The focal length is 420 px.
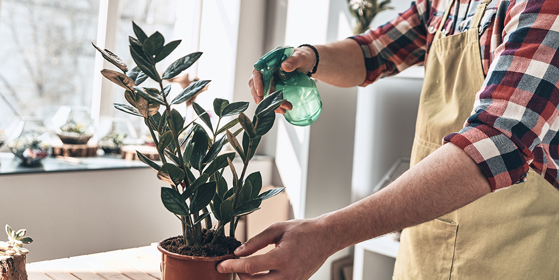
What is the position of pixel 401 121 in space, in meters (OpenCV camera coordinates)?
(0.60, -0.09, 2.04)

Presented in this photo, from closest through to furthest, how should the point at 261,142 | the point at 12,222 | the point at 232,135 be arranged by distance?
the point at 232,135 < the point at 12,222 < the point at 261,142

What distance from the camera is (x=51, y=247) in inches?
63.5

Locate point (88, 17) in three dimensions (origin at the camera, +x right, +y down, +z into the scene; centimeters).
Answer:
(-95, -61, 207)

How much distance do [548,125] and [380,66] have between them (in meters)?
0.57

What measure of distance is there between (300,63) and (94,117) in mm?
1611

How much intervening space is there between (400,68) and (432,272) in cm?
57

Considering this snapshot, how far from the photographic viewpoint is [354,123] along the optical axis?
2.47 metres

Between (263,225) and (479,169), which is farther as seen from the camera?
(263,225)

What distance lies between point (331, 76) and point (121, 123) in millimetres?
1443

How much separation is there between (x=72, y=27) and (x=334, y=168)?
5.10 ft

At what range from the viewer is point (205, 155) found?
1.99 ft

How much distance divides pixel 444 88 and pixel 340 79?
0.88ft

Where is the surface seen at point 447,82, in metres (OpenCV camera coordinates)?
(0.40, -0.14, 0.98)

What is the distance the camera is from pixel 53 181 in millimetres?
1594

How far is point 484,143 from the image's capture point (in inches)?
23.5

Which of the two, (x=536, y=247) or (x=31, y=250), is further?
(x=31, y=250)

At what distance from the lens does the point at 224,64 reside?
2.48 m

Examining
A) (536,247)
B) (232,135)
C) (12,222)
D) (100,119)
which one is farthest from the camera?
(100,119)

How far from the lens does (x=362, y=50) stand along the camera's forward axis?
3.75ft

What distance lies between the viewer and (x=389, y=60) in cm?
117

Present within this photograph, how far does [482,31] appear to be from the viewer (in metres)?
0.87
